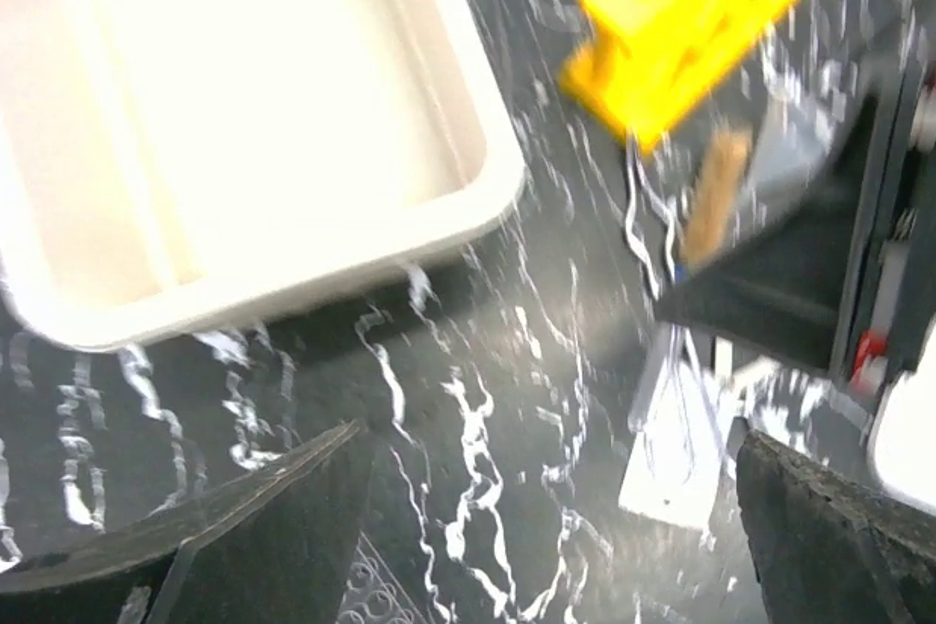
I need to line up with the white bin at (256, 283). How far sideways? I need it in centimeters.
left 12.2
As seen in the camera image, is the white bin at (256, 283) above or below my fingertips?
above
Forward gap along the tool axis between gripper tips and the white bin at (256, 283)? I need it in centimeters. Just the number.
11.2
